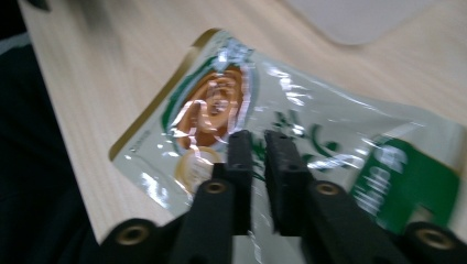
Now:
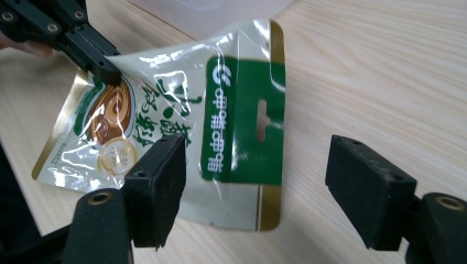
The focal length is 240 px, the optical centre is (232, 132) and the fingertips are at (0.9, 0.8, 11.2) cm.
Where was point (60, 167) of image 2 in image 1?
[136, 159]
